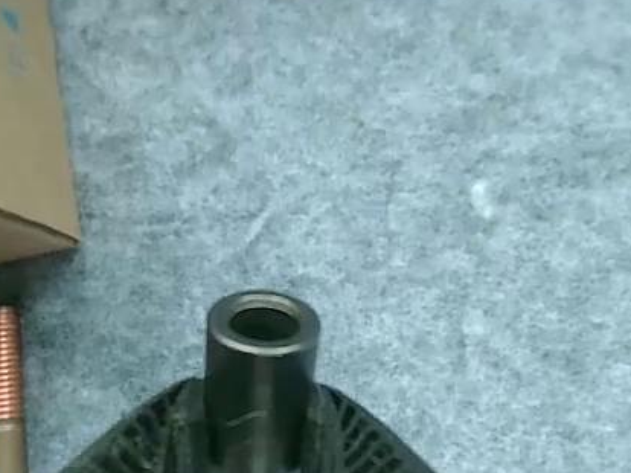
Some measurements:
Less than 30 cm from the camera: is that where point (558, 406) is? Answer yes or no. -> yes
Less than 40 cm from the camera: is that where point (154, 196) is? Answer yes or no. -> yes
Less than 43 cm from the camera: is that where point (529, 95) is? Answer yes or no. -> yes
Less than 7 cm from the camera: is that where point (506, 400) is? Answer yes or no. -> no
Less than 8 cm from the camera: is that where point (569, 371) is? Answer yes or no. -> no
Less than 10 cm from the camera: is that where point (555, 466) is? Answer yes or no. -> no
